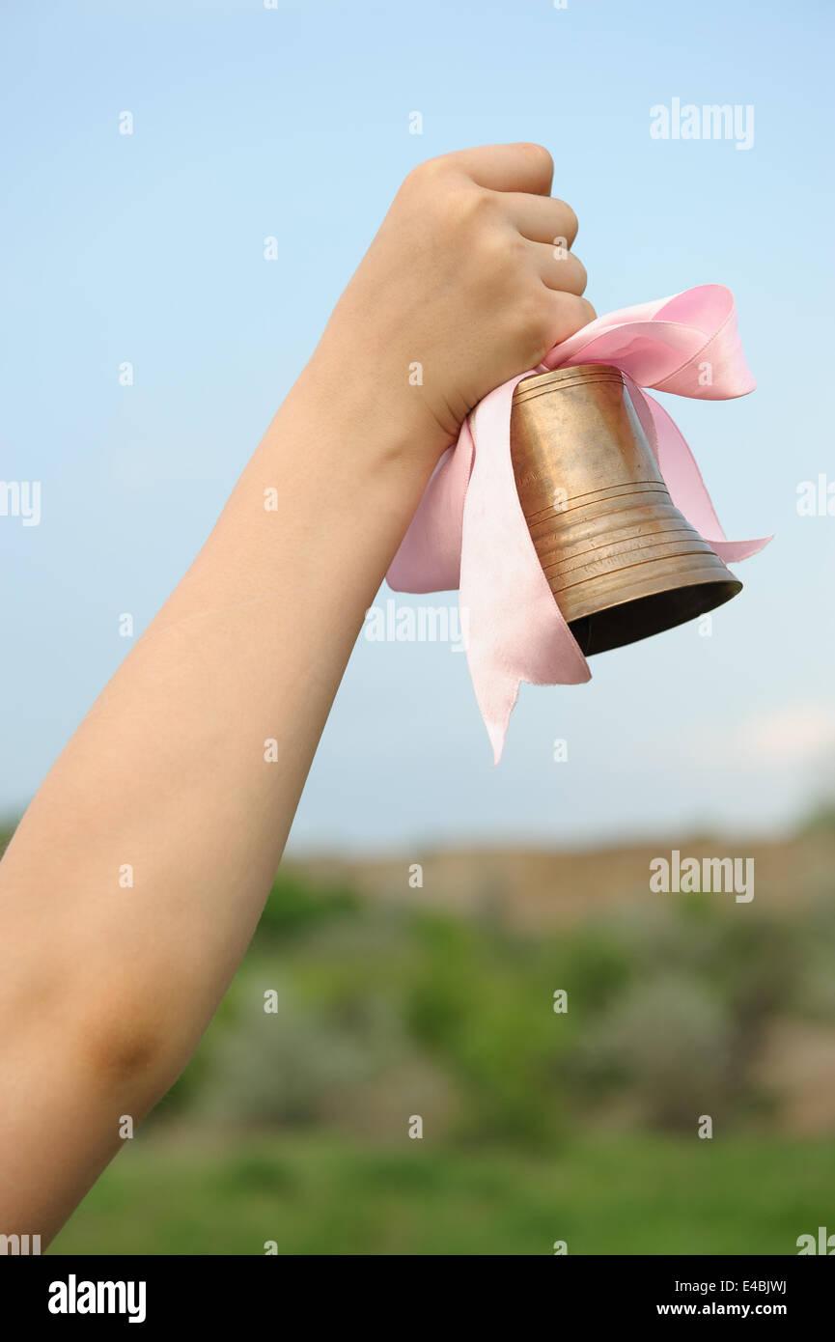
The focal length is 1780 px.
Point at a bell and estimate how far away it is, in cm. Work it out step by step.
Location: (607, 512)
Endpoints: (542, 375), (658, 632)
Apparent size = sqrt((658 - 542)^2 + (632 - 375)^2) = 282 px
True size: about 8.8 cm
Distance from the camera = focal length * true size / apparent size = 1780 * 8.8 / 282 = 55.5 cm
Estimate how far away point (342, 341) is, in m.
0.499
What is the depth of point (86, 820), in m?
0.428
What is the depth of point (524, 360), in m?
0.544
